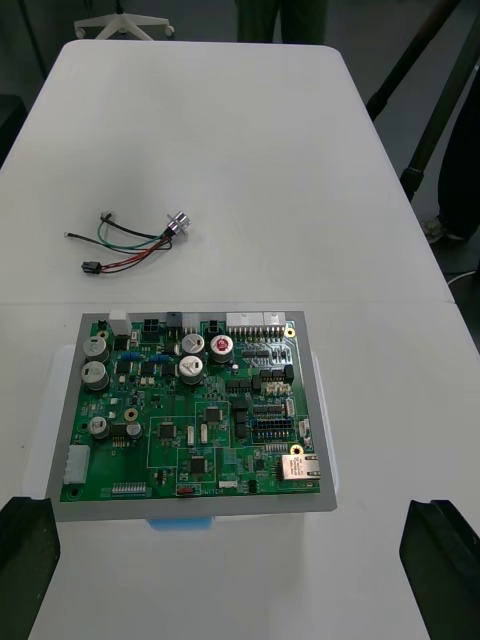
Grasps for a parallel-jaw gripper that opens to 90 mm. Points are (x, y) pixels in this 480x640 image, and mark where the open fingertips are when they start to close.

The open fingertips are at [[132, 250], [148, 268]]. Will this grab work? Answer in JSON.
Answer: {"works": true}

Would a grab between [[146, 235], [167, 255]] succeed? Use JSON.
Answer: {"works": true}

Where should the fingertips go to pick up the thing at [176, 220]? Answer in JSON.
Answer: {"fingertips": [[141, 250], [152, 262]]}

